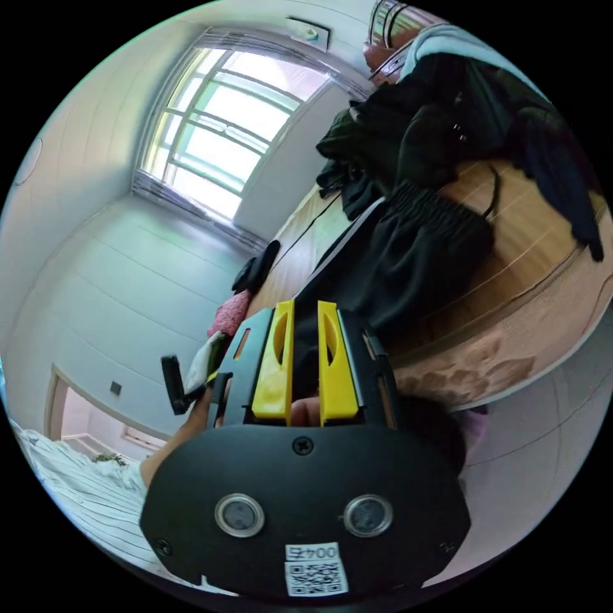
Prompt: Give an estimate of the distance between the spot at pixel (435, 365) and the spot at pixel (234, 301).
A) 143 centimeters
B) 288 centimeters
Response: A) 143 centimeters

Prompt: How far is the spot at pixel (314, 213) away from the spot at pixel (182, 225)?
A) 584 centimeters
B) 290 centimeters
Response: B) 290 centimeters

Prompt: What's the distance to the spot at pixel (314, 213) from the camera position?
A) 49 centimeters
B) 101 centimeters
Response: B) 101 centimeters

Prompt: What's the z-distance of the spot at pixel (161, 304) from the camera?
A) 189 centimeters
B) 101 centimeters
C) 29 centimeters
D) 54 centimeters
Response: A) 189 centimeters

Prompt: Work out how far the spot at pixel (234, 301) is from the camera's viewpoint.
A) 242 centimeters
B) 140 centimeters
Response: B) 140 centimeters

Prompt: Is the spot at pixel (182, 225) at a shallower depth than the spot at pixel (338, 287)?
A) No
B) Yes
Response: A) No

Prompt: How much depth separates the spot at pixel (435, 365) from the spot at pixel (174, 204)?
A) 358 centimeters
B) 220 centimeters
C) 954 centimeters
D) 584 centimeters
Response: B) 220 centimeters

